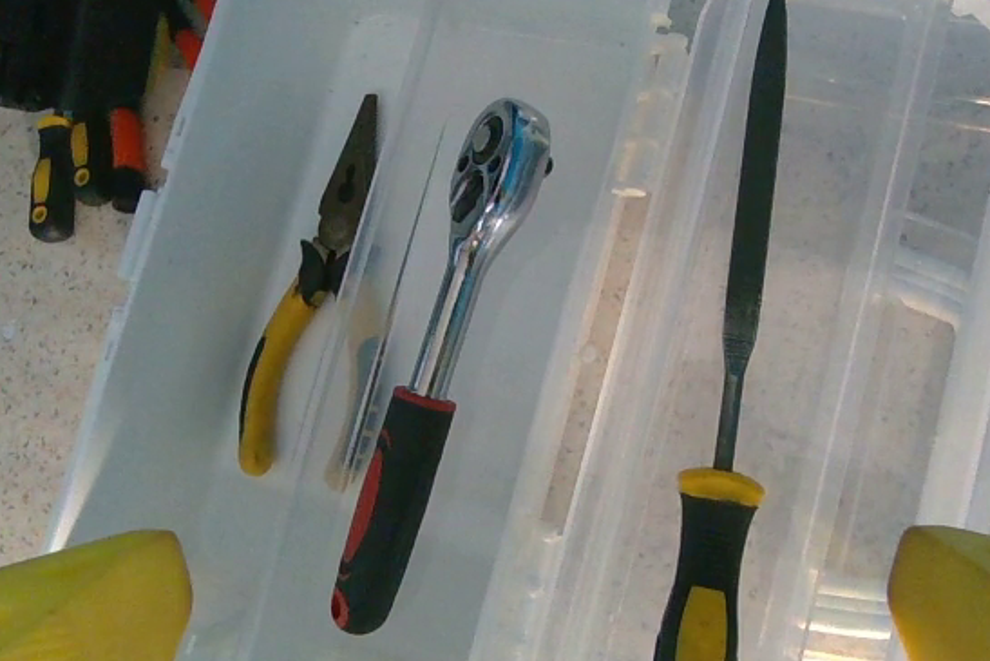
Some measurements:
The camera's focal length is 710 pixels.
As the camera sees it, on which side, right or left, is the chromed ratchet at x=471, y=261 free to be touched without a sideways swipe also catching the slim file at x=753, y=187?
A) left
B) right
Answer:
A)
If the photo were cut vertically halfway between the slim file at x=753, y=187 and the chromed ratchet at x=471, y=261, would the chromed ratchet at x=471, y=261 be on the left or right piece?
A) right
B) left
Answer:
B)
